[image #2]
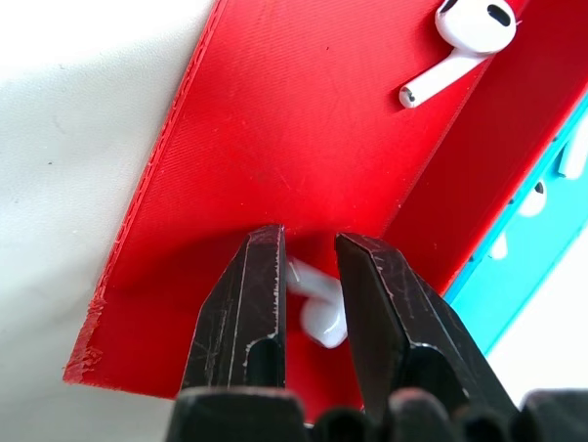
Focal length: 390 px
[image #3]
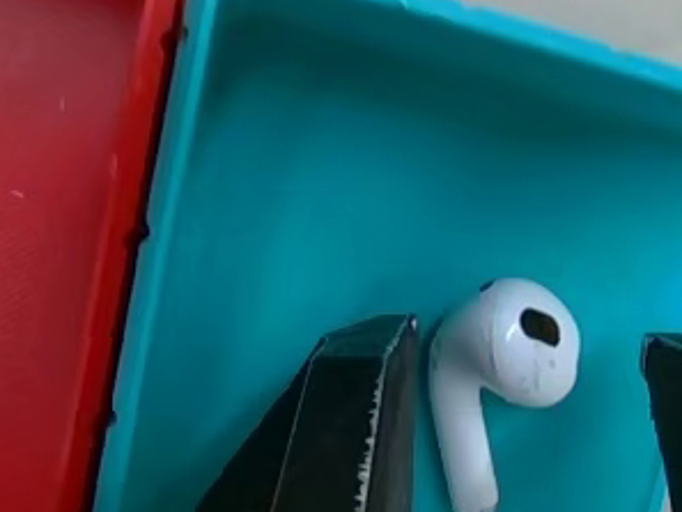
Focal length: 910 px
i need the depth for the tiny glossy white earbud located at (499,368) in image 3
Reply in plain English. I'd say 100mm.
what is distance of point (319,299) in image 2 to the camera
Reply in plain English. Its depth is about 106mm.
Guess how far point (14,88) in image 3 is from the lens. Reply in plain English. It's roughly 97mm from the lens.
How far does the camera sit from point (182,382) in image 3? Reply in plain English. I'd say 97mm.
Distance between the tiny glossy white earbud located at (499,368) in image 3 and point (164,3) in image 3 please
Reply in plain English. Around 51mm.
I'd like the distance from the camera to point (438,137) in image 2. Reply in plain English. The depth is 106mm.
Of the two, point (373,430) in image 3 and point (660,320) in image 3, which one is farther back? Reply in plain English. Point (660,320) in image 3 is deeper.
